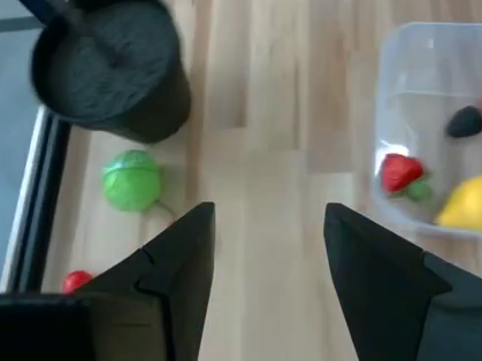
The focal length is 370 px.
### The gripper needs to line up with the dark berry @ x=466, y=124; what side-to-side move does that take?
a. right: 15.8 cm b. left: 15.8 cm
a

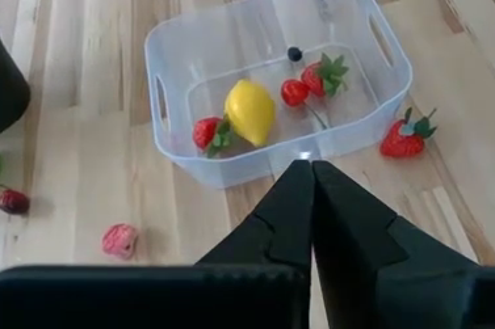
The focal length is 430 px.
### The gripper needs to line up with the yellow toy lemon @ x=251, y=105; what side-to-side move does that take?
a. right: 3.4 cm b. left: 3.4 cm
b

